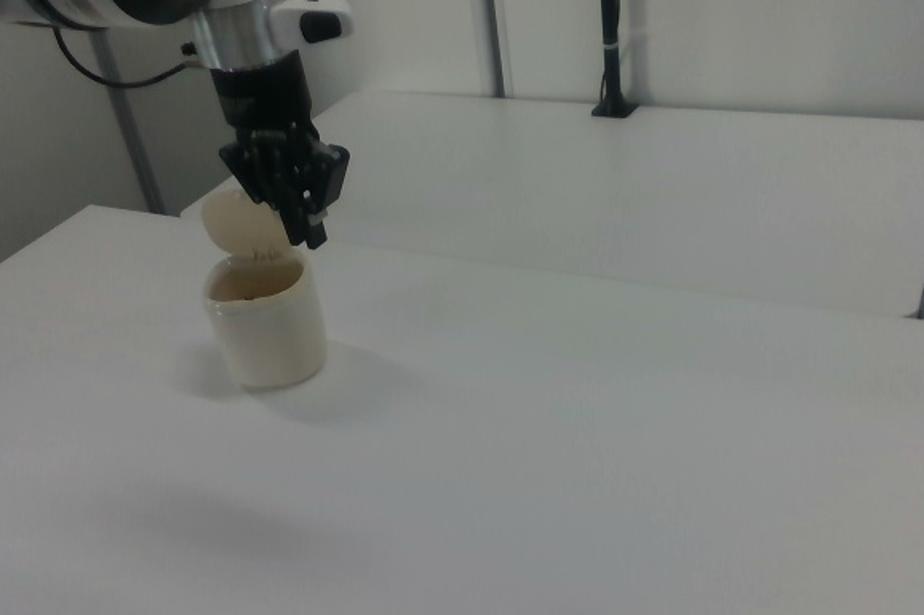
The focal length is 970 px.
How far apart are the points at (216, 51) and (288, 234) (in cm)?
18.8
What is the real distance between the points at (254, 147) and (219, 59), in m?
0.092
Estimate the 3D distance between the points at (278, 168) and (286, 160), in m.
0.014
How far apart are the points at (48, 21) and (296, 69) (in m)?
0.188
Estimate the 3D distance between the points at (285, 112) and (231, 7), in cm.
9.5
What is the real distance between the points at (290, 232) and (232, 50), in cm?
18.7
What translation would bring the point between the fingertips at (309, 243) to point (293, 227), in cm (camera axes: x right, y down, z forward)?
-1.3, -1.4, -0.8
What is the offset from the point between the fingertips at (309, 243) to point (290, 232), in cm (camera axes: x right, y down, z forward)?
-1.6, -0.9, -1.1
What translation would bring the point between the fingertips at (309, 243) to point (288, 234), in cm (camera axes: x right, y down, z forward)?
-1.8, -0.8, -0.9
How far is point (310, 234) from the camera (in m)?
0.878
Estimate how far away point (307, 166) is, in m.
0.843
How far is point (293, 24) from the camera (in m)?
0.767
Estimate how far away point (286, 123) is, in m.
0.813
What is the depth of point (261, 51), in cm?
76.4
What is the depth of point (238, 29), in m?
0.751
